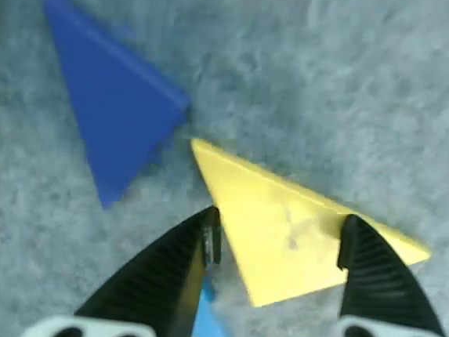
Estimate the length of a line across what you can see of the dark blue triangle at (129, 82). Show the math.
Real span ~ 2.6 cm
Opposite edges: (70, 100), (162, 73)
Span in pixels = sqrt((162 - 70)**2 + (100 - 73)**2) = 96 px
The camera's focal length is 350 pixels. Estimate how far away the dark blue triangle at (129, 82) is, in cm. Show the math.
Depth = focal length * real span / span in pixels = 350 * 2.6 / 96 = 9.5 cm
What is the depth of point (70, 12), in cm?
8.6
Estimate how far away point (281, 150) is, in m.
0.110
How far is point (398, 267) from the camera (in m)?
0.091
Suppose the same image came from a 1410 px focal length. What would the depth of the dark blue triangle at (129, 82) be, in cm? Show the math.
Depth = focal length * real span / span in pixels = 1410 * 2.6 / 96 = 38.2 cm
